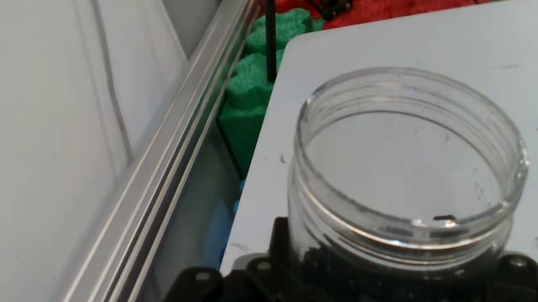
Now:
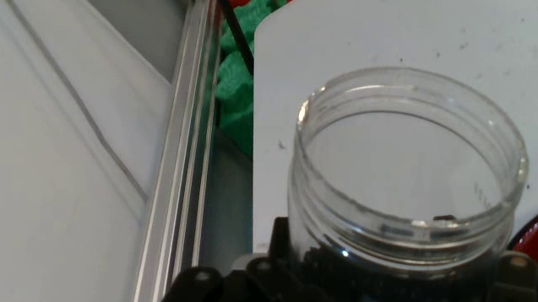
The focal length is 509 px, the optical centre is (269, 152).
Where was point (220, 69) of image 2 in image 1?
[239, 64]
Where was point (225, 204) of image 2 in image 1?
[196, 191]
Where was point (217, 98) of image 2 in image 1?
[227, 89]
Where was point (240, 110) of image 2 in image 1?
[245, 109]
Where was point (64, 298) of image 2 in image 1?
[26, 228]
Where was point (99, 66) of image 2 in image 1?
[131, 18]
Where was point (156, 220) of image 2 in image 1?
[135, 184]
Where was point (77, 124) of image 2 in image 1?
[93, 66]
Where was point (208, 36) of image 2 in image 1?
[237, 29]
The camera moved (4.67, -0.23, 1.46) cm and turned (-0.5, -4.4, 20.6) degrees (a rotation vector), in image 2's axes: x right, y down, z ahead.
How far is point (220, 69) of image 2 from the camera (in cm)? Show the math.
Match in image 1: (239, 64)
Lens distortion: small
Without the rotation = (239, 64) rotated by (0.5, 4.4, -20.6) degrees = (248, 69)
Parallax in x = 248 − 220 = 28 px
Pixels from centre = 248 − 269 = -21 px
Depth = (focal length × move right − pixels from centre × move ahead) ÷ parallax = (509 × 4.67 − (-21) × 1.46) ÷ 28 = (2377.03 − (-30.66)) ÷ 28 = 2407.69 ÷ 28 = 86.0 cm
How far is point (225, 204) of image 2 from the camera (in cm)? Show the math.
Match in image 1: (196, 191)
Lens distortion: small
Without the rotation = (196, 191) rotated by (0.5, 4.4, -20.6) degrees = (252, 202)
Parallax in x = 252 − 225 = 27 px
Pixels from centre = 252 − 269 = -17 px
Depth = (focal length × move right − pixels from centre × move ahead) ÷ parallax = (509 × 4.67 − (-17) × 1.46) ÷ 27 = (2377.03 − (-24.82)) ÷ 27 = 2401.85 ÷ 27 = 89.0 cm
